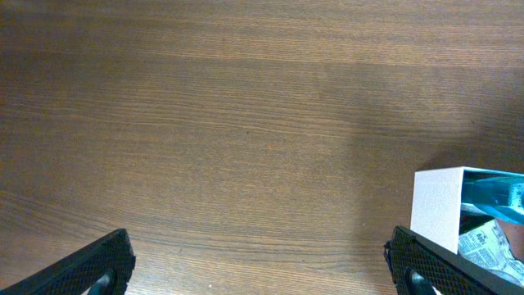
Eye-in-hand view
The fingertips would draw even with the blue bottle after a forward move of 4.5 inches.
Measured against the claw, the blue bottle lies right.
